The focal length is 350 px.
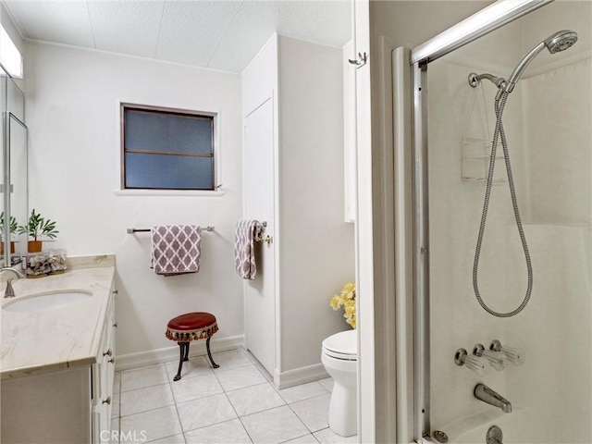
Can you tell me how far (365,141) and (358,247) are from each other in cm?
40

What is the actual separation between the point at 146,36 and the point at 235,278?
1.94m

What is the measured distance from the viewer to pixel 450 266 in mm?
1403

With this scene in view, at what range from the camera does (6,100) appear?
6.28 ft

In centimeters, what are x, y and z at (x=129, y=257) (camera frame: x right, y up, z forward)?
(-128, -27, 266)

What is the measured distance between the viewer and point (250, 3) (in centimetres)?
201

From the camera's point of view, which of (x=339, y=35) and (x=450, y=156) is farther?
(x=339, y=35)

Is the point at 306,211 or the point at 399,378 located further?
the point at 306,211

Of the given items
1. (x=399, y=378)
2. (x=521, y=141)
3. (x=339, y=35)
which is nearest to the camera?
(x=399, y=378)

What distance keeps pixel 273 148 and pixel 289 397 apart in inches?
65.3

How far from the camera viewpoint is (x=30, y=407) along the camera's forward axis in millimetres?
964

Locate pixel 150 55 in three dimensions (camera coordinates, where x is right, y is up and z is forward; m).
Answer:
(-1.12, 1.27, 2.66)

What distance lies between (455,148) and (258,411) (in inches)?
71.7

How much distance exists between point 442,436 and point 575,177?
1261 mm

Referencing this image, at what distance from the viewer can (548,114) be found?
5.33 ft

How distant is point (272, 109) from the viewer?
240 cm

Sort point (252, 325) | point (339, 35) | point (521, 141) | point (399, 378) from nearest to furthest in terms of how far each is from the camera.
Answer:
point (399, 378) < point (521, 141) < point (339, 35) < point (252, 325)

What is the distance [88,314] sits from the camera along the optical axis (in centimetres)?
135

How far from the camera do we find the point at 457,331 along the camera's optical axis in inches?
56.7

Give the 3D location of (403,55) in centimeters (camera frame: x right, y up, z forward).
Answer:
(39, 61, 127)

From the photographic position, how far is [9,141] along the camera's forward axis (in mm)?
1933

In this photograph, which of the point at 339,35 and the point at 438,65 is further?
the point at 339,35

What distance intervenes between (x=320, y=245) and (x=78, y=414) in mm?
1747
